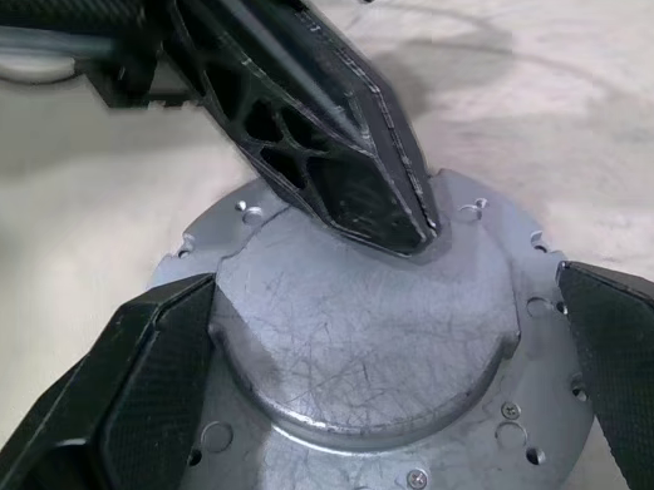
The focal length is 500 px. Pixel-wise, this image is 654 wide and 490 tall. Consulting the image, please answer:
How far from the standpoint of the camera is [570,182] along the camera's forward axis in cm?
16.0

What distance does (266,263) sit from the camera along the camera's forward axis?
10.3cm

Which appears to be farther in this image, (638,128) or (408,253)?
(638,128)

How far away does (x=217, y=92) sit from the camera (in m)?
0.100

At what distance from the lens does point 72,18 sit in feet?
0.314

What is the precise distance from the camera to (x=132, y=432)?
0.062 m

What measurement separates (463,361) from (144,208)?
0.126 metres

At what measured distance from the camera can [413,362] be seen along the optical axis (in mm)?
89

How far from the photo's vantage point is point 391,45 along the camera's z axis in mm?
222

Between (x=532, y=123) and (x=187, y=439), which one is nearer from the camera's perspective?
(x=187, y=439)

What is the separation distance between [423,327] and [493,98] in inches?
5.23

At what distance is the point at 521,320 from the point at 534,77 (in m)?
0.140

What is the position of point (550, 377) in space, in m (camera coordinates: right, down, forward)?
(0.041, 0.025, 0.089)

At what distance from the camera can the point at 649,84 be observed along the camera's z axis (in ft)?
0.609

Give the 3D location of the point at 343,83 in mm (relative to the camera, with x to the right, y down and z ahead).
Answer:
(3, -28, 86)

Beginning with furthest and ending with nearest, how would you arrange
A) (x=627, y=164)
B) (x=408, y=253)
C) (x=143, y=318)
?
(x=627, y=164), (x=408, y=253), (x=143, y=318)

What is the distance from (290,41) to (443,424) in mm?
73
